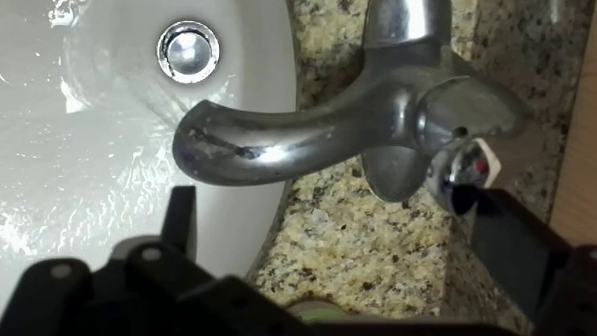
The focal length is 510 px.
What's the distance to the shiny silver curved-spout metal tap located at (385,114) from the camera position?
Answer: 0.253 m.
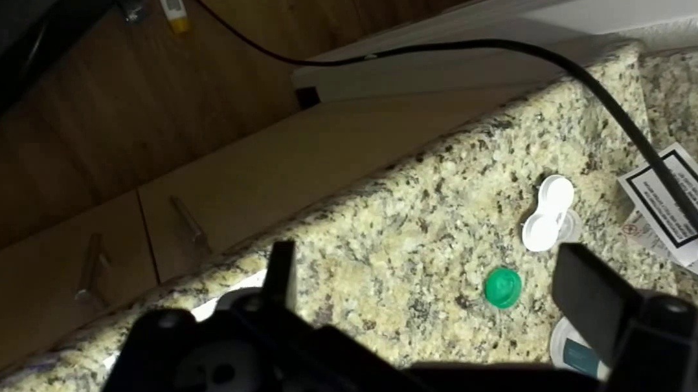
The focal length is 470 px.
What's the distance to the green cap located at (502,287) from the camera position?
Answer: 0.390 m.
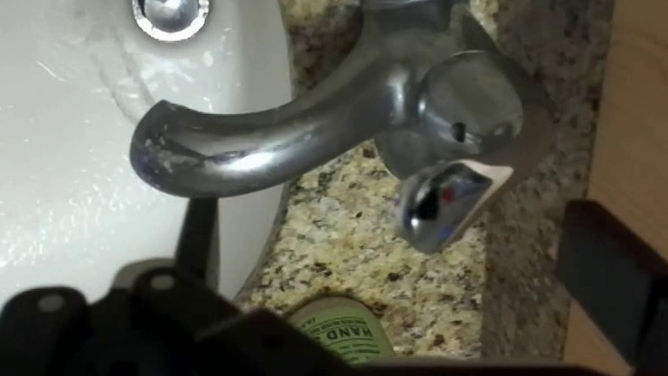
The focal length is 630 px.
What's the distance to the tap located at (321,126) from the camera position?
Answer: 0.245 m.
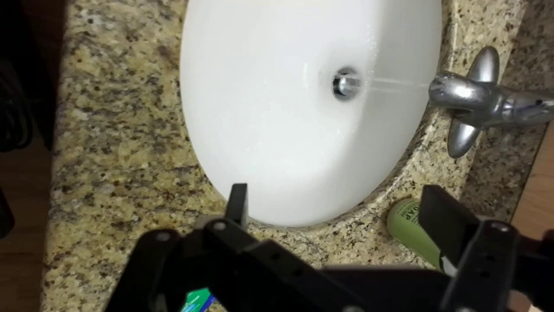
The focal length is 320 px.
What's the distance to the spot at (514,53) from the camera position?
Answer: 0.462 m.
